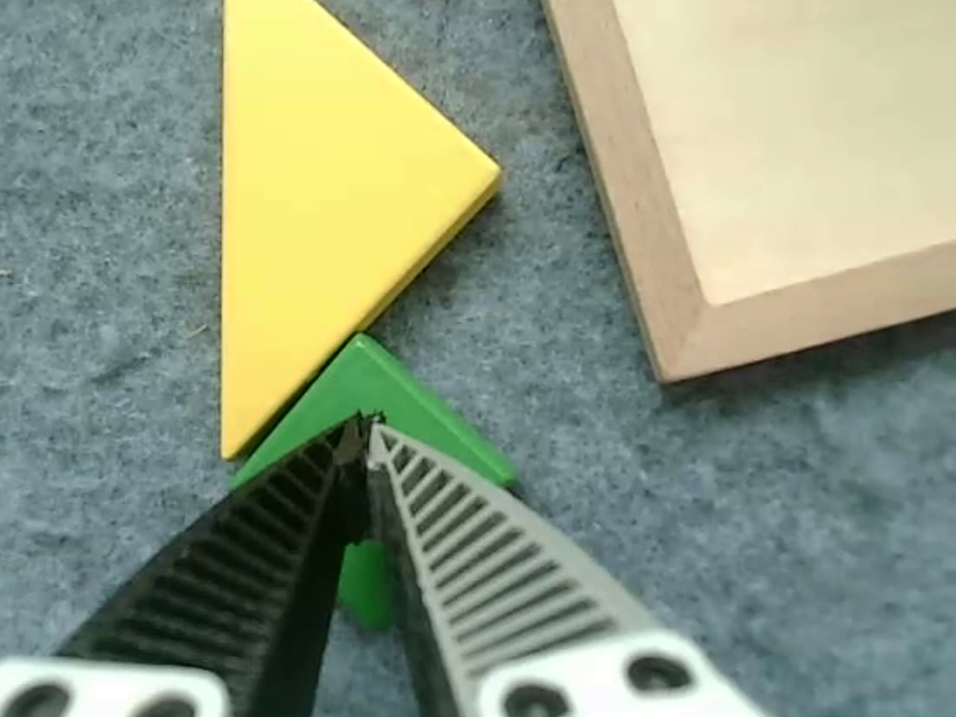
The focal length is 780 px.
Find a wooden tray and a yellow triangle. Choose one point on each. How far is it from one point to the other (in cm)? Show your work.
Wooden tray: at (636, 203), depth: about 12.8 cm
Yellow triangle: at (317, 187), depth: about 13.8 cm
Difference across the image: about 5.3 cm
Depth difference = 13.8 - 12.8 = 1.0 cm
Distance = sqrt(difference across the image^2 + depth difference^2) = sqrt(5.3^2 + 1.0^2) = 5.4 cm
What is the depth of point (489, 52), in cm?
14.3
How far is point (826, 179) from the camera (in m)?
0.129
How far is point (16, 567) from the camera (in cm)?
15.3
